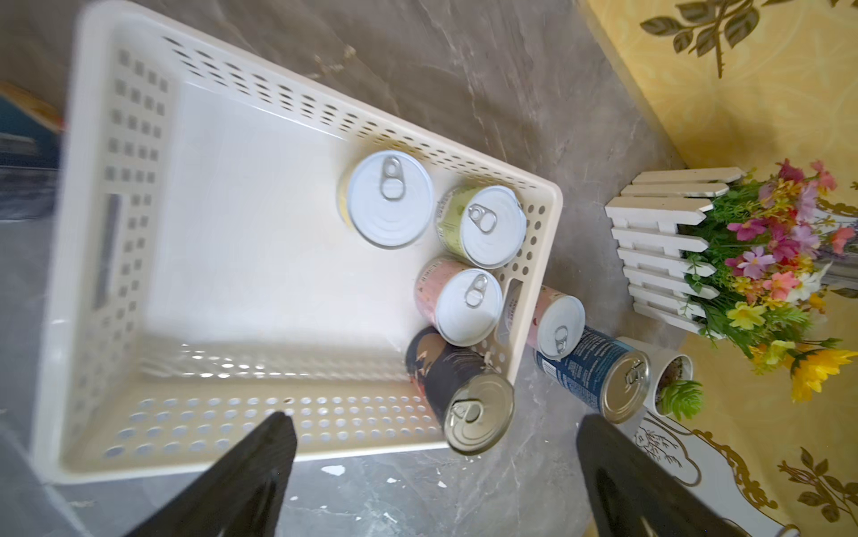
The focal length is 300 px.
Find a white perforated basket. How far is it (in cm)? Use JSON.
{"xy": [228, 310], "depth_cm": 26.6}
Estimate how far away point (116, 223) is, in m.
0.179
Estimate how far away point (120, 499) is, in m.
0.262
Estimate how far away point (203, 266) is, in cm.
25.2
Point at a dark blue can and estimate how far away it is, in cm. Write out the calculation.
Pixel: (603, 372)
Edges: (575, 395), (615, 339)
Apparent size = √((615 - 575)² + (395 - 339)²) = 69 px
Physical size ≈ 7.9 cm
Depth = focal length · physical size / apparent size = 300 · 7.9 / 69 = 34.3 cm
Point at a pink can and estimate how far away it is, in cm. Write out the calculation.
Pixel: (457, 291)
Edges: (426, 265), (491, 330)
Apparent size = √((491 - 426)² + (330 - 265)²) = 92 px
Physical size ≈ 9.3 cm
Depth = focal length · physical size / apparent size = 300 · 9.3 / 92 = 30.3 cm
